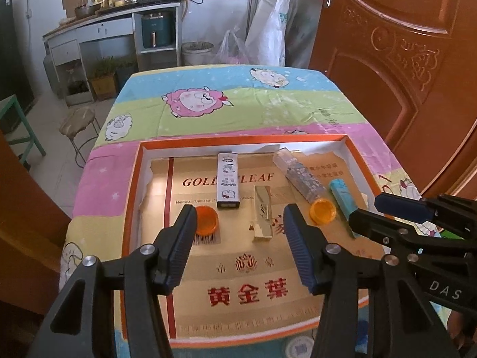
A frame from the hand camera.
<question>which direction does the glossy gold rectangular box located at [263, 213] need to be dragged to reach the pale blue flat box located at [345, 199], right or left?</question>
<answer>Right.</answer>
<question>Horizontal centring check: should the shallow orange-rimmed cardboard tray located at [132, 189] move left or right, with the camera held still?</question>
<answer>Right.</answer>
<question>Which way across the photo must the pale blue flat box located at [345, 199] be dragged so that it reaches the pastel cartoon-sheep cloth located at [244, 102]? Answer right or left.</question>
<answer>Left.</answer>
